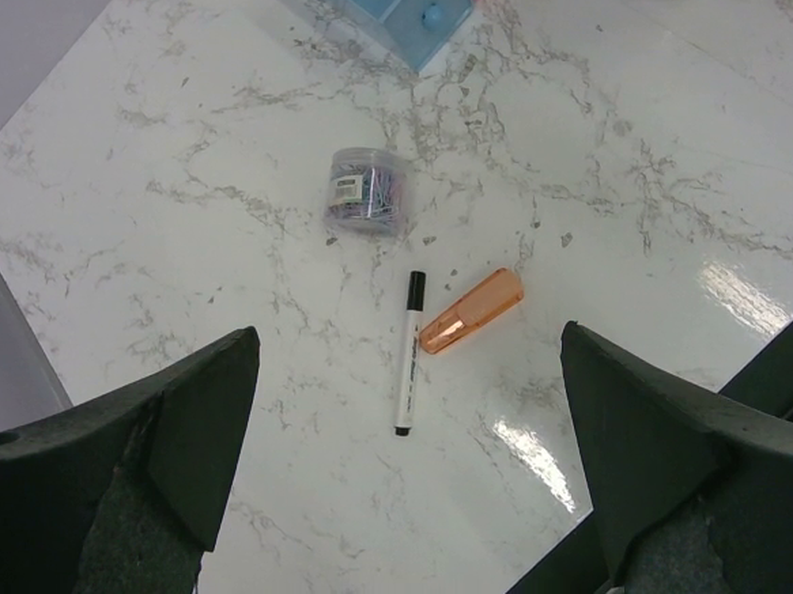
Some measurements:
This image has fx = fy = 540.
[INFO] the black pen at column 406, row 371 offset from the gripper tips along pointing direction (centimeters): 11.3
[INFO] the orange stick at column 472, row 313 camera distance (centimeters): 38.5
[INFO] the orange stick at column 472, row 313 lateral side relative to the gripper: right
